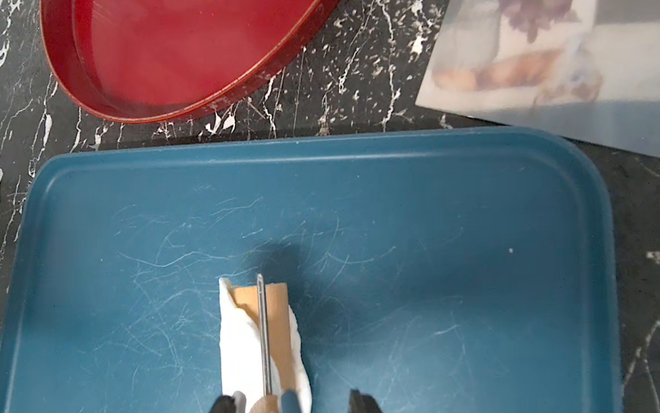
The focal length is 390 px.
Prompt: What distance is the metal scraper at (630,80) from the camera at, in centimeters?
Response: 17.6 cm from the camera.

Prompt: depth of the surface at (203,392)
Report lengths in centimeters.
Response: Looks like 21.7 cm.

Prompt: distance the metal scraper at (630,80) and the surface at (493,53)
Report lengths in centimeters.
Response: 5.6 cm

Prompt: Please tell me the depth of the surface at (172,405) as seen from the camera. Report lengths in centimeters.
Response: I'd estimate 22.3 cm.

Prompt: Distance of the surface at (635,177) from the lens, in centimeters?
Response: Around 17.1 cm.

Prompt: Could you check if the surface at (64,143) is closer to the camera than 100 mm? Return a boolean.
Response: False

